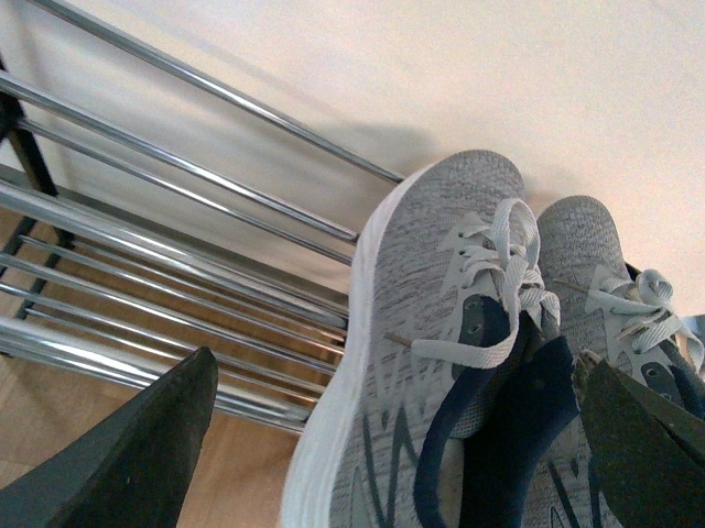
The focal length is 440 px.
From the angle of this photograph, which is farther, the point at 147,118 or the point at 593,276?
the point at 147,118

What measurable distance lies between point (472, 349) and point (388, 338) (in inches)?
2.08

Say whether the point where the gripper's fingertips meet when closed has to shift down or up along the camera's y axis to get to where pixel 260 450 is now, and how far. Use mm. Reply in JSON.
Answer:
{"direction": "down", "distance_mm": 276}

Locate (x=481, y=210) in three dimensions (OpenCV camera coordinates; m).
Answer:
(0.078, -0.036, 0.265)

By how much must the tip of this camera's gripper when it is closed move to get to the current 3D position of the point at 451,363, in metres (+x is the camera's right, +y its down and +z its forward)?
(0.030, 0.016, 0.072)

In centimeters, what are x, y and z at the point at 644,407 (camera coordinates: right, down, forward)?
(5.2, 2.5, 7.8)

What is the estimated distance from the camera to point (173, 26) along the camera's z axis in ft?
0.973

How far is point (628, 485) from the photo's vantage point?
0.269 ft

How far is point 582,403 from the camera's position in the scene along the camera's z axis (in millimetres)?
97

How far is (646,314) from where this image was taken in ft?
0.782

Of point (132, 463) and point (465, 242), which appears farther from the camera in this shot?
point (465, 242)

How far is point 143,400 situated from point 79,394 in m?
0.725

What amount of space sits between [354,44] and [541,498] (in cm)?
28.8

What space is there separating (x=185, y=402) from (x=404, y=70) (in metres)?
0.281

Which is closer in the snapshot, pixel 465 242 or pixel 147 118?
pixel 465 242

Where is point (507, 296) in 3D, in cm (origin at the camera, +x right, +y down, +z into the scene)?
(6.4, 1.1, 18.2)

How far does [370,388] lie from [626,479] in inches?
4.90

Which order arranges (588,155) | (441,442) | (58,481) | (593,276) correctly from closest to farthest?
(58,481)
(441,442)
(593,276)
(588,155)

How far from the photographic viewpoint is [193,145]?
0.410m

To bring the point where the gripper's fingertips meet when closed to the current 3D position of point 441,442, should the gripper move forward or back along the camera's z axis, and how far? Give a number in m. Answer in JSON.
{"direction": "forward", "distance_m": 0.064}

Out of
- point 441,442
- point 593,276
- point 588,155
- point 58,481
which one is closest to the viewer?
point 58,481

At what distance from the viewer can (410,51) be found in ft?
0.947

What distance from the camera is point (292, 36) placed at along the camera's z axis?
0.963 feet

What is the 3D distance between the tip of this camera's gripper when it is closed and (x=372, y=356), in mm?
109

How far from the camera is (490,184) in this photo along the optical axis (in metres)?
0.280

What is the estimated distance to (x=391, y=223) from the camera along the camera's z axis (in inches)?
9.97

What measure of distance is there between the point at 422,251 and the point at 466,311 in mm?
56
